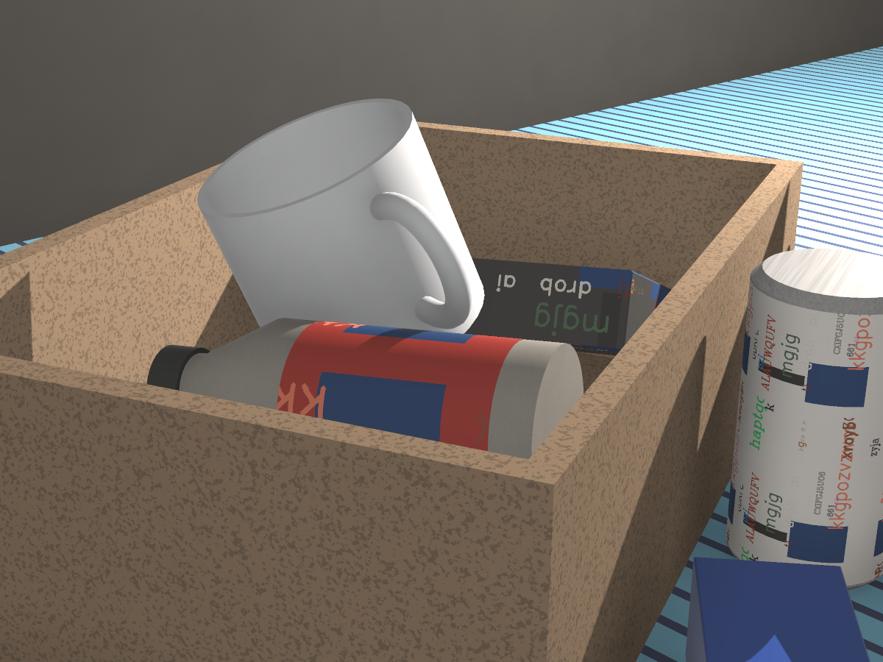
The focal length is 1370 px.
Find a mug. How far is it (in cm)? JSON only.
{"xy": [344, 223], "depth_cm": 50.1}
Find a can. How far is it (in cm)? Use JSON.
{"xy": [811, 415], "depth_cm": 50.7}
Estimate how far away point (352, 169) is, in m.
0.582
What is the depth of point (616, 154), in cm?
71.1
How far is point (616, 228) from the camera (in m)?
0.725
